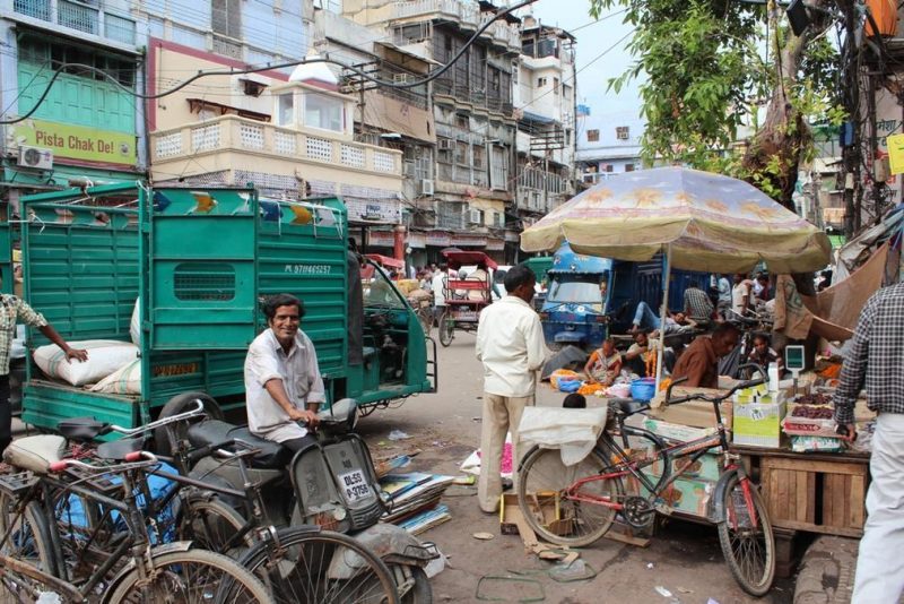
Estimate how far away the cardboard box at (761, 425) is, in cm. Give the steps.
Edge pixels: (732, 425), (781, 425)
True span ≈ 29.3 cm
Apparent span = 781 - 732 = 49 px
Focal length ≈ 730 px
Depth = focal length * true span / apparent span = 730 * 29.3 / 49 = 436.5 cm
